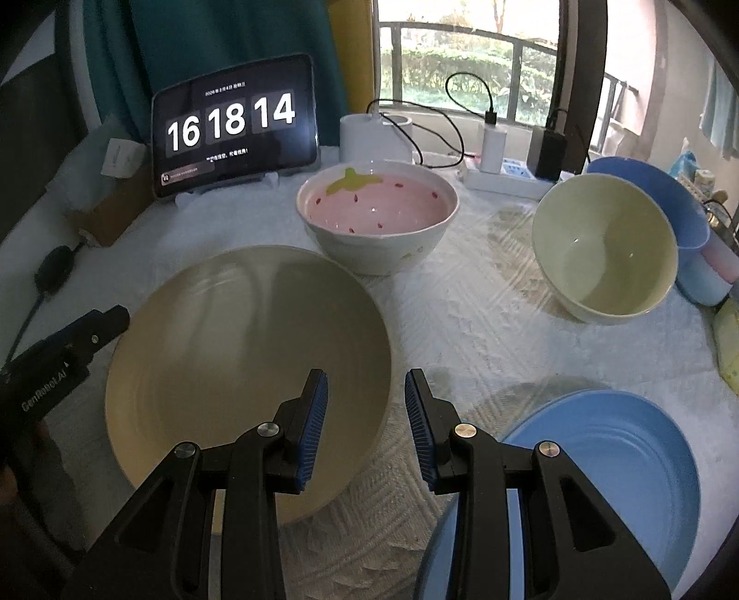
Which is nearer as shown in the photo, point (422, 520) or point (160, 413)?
point (422, 520)

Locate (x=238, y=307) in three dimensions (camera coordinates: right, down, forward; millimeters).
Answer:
(-94, 4, 194)

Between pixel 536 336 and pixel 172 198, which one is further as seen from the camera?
pixel 172 198

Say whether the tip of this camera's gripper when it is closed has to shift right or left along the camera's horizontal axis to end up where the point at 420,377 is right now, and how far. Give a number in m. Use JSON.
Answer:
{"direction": "right", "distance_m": 0.020}

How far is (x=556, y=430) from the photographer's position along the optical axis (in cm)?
11.4

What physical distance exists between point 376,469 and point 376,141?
12.93 inches

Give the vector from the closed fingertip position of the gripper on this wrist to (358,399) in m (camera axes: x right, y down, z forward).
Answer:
(-0.005, 0.014, 0.012)

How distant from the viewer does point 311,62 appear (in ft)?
0.884

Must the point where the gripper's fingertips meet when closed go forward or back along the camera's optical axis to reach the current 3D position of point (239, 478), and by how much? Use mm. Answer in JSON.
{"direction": "back", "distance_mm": 73}

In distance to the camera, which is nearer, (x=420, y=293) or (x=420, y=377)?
(x=420, y=377)

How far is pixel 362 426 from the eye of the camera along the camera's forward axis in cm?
12.9

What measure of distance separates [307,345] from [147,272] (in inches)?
8.19

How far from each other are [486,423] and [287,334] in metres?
0.134

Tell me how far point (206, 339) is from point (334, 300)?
98 mm

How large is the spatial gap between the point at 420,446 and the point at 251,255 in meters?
0.176

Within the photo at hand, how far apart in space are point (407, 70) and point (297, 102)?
160.5cm

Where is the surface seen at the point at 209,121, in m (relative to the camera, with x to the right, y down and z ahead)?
(-0.210, -0.242, 0.282)

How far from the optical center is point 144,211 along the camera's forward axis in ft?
1.047

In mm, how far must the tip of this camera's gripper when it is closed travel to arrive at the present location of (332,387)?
33

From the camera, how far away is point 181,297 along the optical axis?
183 millimetres

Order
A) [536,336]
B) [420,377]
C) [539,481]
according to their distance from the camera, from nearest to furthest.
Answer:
[539,481] < [420,377] < [536,336]

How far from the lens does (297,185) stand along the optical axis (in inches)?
12.56

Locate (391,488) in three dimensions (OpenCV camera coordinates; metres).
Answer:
(0.013, 0.094, 0.121)

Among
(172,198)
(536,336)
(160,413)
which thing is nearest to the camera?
(160,413)

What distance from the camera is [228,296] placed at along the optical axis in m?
0.197

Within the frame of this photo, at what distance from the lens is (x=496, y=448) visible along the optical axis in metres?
0.066

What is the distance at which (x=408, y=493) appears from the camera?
11.9cm
